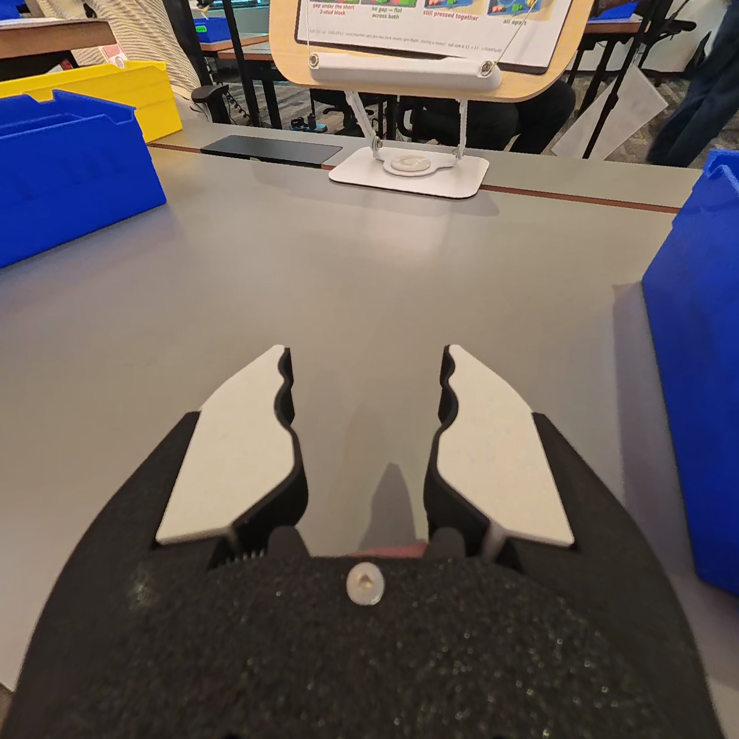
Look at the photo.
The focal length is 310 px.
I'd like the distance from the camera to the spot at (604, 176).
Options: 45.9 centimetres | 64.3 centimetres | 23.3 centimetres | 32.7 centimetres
45.9 centimetres
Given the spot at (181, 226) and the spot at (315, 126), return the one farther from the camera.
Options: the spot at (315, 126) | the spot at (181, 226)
the spot at (315, 126)
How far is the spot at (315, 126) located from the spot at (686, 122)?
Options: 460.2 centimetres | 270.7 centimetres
270.7 centimetres
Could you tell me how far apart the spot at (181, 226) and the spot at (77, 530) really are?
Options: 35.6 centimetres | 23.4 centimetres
35.6 centimetres
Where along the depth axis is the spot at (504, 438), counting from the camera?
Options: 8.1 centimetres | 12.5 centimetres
8.1 centimetres
